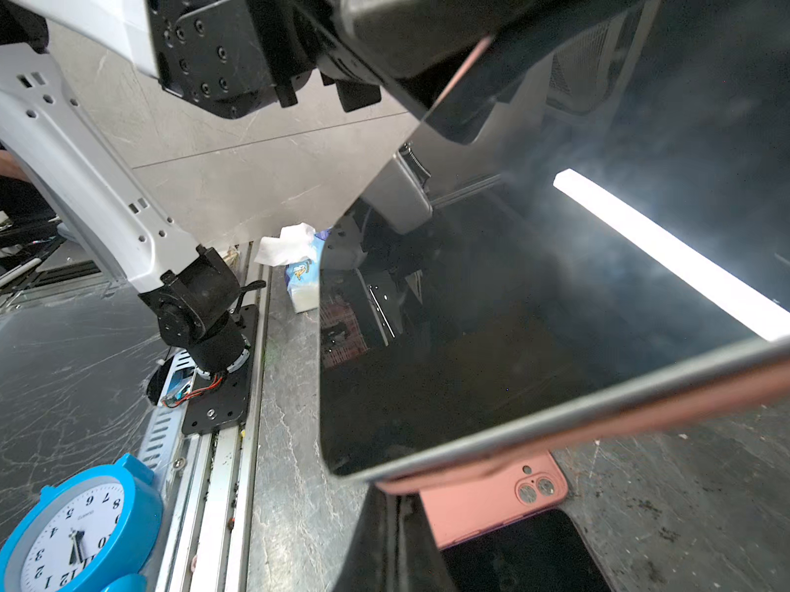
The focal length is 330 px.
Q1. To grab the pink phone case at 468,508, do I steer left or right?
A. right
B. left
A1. A

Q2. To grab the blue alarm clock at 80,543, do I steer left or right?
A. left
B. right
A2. A

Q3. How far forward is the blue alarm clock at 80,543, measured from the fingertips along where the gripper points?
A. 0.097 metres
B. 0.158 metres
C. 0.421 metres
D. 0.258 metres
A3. A

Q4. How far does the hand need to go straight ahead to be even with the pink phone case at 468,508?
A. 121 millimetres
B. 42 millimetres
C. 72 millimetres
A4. A

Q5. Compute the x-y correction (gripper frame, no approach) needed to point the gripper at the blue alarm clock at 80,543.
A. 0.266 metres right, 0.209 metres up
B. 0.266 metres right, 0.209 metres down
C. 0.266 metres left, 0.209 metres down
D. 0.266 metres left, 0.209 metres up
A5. C

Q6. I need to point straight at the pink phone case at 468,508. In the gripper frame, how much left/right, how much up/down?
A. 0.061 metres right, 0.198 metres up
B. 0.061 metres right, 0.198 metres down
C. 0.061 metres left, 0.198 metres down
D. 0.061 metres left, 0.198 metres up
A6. B

